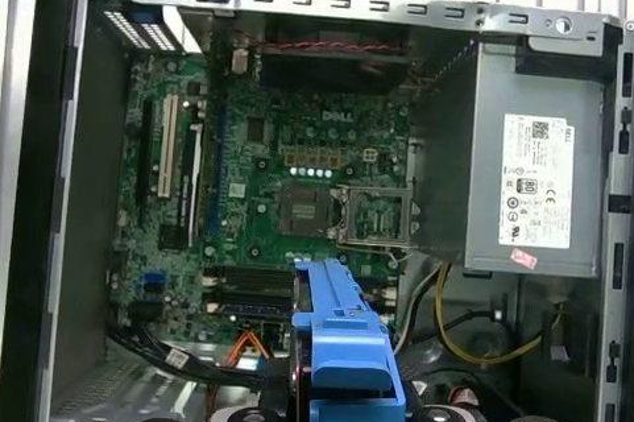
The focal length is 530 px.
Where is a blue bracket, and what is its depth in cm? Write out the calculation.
Location: (356, 406)
Edges: (312, 380), (397, 371)
Apparent size = sqrt((397 - 312)^2 + (380 - 371)^2) = 85 px
Real size ≈ 2.0 cm
Distance from the camera = focal length * real size / apparent size = 530 * 2.0 / 85 = 12.5 cm
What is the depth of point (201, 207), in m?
0.377
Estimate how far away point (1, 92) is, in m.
0.467
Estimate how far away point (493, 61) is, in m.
0.313
